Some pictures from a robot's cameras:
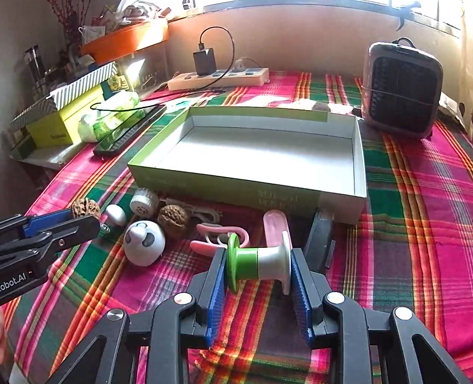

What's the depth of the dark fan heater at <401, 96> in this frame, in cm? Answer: 22.5 centimeters.
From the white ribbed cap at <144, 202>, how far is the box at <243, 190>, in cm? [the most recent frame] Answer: 9.5 centimeters.
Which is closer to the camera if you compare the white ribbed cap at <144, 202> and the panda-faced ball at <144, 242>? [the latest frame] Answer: The panda-faced ball.
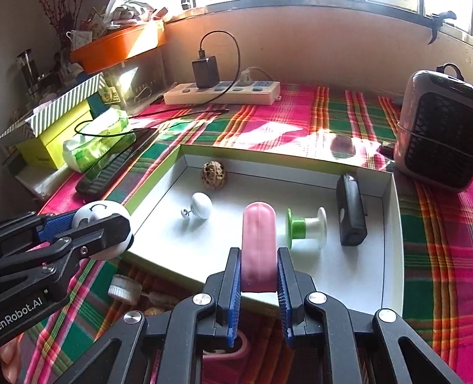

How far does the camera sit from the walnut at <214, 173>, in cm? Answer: 23.3 centimeters.
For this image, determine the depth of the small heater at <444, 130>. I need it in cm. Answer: 15.4 centimeters.
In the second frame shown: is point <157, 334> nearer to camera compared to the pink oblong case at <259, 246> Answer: Yes.
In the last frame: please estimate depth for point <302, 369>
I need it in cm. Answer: 11.6 centimeters.
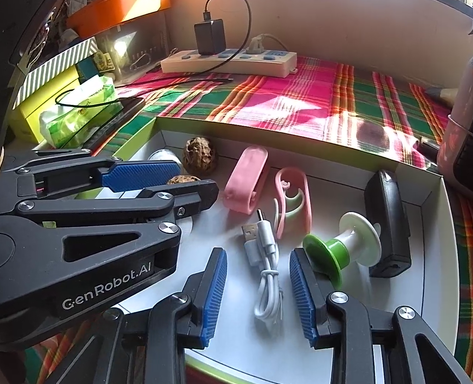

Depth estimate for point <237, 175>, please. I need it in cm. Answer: 14.6 centimeters.
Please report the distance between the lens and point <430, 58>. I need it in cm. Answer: 25.4 centimeters.
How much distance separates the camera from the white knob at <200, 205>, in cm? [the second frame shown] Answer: 20.8 centimeters.
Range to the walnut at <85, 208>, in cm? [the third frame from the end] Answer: 15.3 centimeters.
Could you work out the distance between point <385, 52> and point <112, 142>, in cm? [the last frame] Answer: 47.5 centimeters.
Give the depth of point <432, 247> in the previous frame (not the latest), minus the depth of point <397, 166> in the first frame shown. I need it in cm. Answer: -7.1 centimeters.
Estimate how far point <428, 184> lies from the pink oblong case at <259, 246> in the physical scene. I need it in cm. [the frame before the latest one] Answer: 23.8 centimeters.
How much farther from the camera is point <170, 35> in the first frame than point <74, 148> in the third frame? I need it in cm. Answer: 33.2 centimeters.
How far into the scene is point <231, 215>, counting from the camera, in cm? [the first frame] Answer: 20.9 centimeters.
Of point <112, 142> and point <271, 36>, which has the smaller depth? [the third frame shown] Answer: Point <112, 142>.
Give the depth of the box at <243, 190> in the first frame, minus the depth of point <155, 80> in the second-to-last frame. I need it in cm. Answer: -36.5 centimeters.
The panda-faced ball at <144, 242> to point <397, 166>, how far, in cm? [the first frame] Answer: 28.1 centimeters.
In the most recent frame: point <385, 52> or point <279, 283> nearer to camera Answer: Point <279, 283>.
